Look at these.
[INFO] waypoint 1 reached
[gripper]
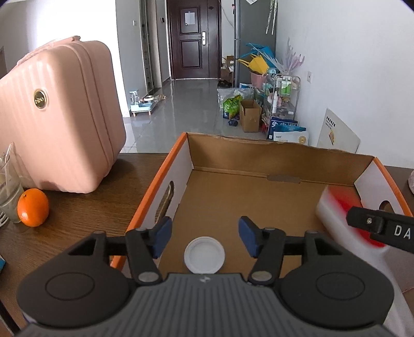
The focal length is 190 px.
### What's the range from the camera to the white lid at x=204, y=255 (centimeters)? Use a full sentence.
The picture puts the white lid at x=204, y=255 at a depth of 19 centimeters.

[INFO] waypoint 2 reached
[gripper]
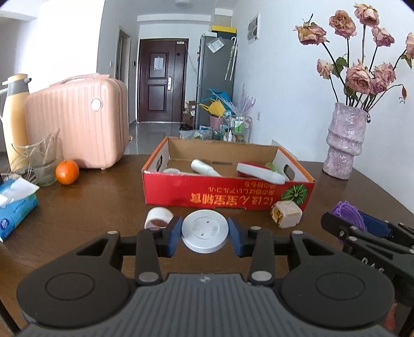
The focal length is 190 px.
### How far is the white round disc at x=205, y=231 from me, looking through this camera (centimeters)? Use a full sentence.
The white round disc at x=205, y=231 sits 13 centimeters from the camera.

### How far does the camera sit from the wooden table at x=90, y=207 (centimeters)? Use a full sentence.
The wooden table at x=90, y=207 appears at a camera distance of 33 centimeters.

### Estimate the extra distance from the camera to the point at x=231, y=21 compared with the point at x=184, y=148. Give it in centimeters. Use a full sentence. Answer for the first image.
Subtracting the depth of the point at x=184, y=148 from that of the point at x=231, y=21 gives 292 centimeters.

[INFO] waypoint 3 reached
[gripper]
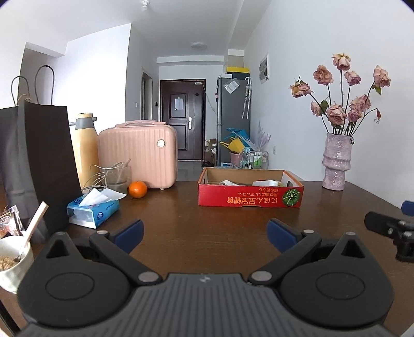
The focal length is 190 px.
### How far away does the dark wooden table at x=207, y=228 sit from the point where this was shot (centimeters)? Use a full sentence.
In camera coordinates, the dark wooden table at x=207, y=228 has a depth of 47 centimeters.

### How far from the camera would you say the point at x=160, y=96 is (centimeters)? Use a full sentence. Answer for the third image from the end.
Seen from the camera, the point at x=160, y=96 lies at a depth of 297 centimeters.

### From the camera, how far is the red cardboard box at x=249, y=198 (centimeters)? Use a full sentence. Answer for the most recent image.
The distance from the camera to the red cardboard box at x=249, y=198 comes out to 57 centimeters.

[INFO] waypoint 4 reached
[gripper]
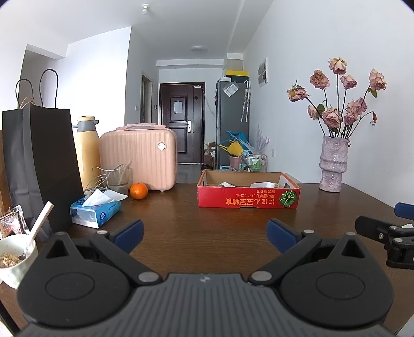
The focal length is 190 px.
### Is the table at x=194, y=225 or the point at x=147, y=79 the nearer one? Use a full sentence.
Of the table at x=194, y=225 and the point at x=147, y=79, the one in front from the camera's view is the table at x=194, y=225.

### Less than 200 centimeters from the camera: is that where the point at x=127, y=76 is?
no

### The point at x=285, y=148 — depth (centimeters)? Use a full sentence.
As far as I can tell, the point at x=285, y=148 is 180 centimeters from the camera.

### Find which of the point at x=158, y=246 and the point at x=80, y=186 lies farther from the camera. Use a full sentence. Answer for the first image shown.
Of the point at x=158, y=246 and the point at x=80, y=186, the one farther from the camera is the point at x=80, y=186.

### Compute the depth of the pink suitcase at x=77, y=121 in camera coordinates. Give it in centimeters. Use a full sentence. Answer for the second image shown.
Along the camera's viewing axis, the pink suitcase at x=77, y=121 is 39 centimeters out.

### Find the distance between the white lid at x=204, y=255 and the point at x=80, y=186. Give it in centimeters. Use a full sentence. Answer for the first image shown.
From the white lid at x=204, y=255 to the point at x=80, y=186 it is 22 centimeters.

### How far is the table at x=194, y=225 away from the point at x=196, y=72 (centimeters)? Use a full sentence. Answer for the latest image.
The Euclidean distance from the table at x=194, y=225 to the point at x=196, y=72 measures 492 centimeters.

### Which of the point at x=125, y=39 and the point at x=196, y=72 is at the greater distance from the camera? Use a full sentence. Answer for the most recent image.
Comparing how far the point at x=125, y=39 and the point at x=196, y=72 are from the camera, the farther is the point at x=196, y=72.

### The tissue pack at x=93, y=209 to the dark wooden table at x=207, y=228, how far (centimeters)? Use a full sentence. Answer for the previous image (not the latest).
The distance separating the tissue pack at x=93, y=209 and the dark wooden table at x=207, y=228 is roughly 29 centimeters.

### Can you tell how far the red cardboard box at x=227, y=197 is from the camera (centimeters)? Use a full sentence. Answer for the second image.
The distance between the lens and the red cardboard box at x=227, y=197 is 35 centimeters.

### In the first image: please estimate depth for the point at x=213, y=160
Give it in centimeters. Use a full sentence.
The point at x=213, y=160 has a depth from the camera of 31 centimeters.

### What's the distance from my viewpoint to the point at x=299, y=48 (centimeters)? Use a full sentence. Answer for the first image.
The camera is separated from the point at x=299, y=48 by 141 centimeters.

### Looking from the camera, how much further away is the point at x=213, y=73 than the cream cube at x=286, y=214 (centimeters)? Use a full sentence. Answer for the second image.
Along the depth axis, the point at x=213, y=73 lies beyond the cream cube at x=286, y=214 by 244 centimeters.

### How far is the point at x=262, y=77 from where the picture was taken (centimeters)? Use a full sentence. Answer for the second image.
The point at x=262, y=77 appears at a camera distance of 173 centimeters.

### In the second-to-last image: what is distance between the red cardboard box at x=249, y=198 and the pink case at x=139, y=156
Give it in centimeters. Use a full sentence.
The 3D distance between the red cardboard box at x=249, y=198 and the pink case at x=139, y=156 comes to 41 centimeters.

